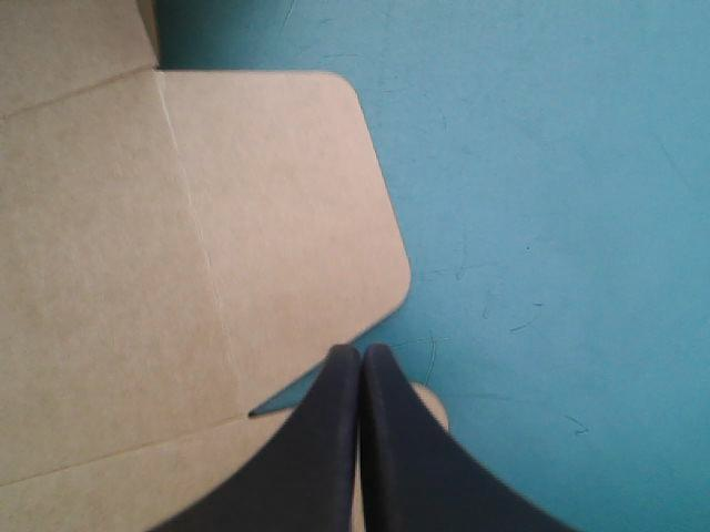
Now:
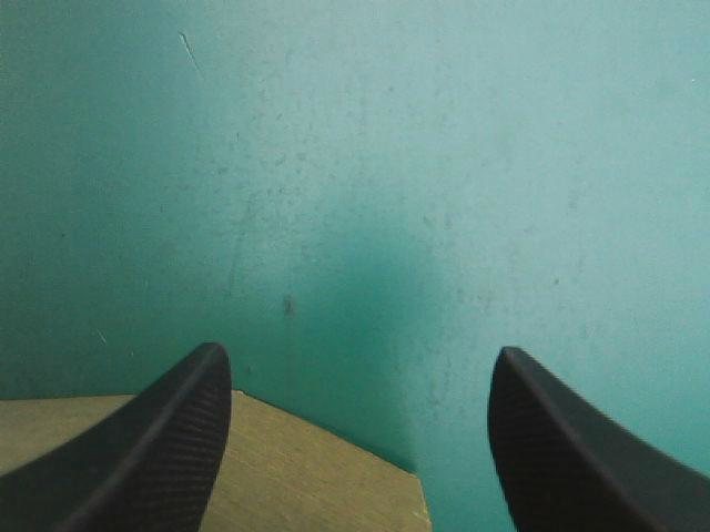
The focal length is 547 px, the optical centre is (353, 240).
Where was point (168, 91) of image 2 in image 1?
out of view
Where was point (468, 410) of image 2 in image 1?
[553, 22]
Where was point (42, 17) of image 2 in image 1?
out of view
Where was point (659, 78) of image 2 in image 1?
out of view
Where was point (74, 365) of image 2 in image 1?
out of view
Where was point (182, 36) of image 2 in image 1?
out of view
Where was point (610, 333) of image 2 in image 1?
out of view
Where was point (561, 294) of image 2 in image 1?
out of view
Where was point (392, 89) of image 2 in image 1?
out of view
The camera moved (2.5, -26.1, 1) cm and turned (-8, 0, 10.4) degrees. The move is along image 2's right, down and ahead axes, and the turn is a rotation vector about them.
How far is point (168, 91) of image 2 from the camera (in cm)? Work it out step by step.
In image 1: out of view, so can't triangulate
Estimated depth ~ 27.3 cm
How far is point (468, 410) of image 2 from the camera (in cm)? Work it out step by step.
In image 1: (553, 22)
Lens distortion: small
Without the rotation = (553, 22) rotated by (8, 0, -10.4) degrees = (515, -108)
Disparity in y = -108 - 410 = -518 px
Pixels from centre = -108 - 240 = -348 px
Depth = (focal length * move down - pixels from centre * move ahead) / disparity = (547 * (-26.1) - (-348) * 1) / (-518) = (-14276.7 - (-348)) / (-518) = -13928.7 / (-518) = 26.9 cm
